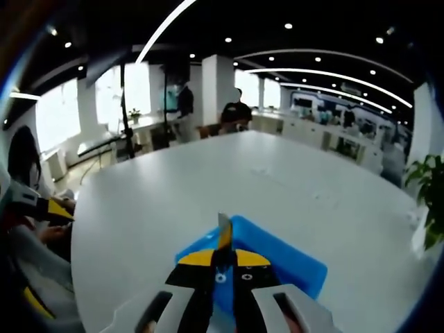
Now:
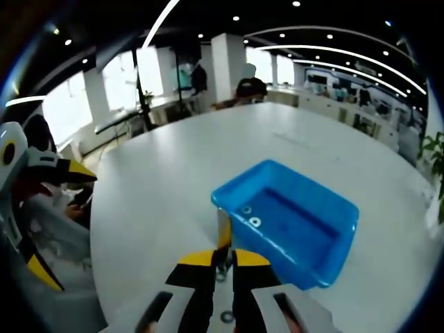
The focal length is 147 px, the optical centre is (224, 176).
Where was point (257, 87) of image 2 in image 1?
[241, 112]
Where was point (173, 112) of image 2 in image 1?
[158, 133]
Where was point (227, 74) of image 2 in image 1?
[215, 97]
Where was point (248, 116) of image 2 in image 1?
[230, 147]
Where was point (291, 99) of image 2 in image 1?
[276, 124]
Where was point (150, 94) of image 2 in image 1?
[138, 113]
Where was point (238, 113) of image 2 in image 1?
[221, 143]
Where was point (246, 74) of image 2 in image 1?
[232, 98]
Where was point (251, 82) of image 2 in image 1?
[236, 107]
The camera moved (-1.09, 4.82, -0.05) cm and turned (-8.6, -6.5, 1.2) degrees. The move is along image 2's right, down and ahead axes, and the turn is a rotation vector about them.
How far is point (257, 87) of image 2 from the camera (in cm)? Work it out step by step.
In image 1: (241, 112)
Lens distortion: too large to triangulate
Depth by eye ≈ 188.9 cm
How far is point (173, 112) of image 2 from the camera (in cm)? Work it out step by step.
In image 1: (158, 133)
Lens distortion: too large to triangulate
Depth by eye ≈ 230.5 cm
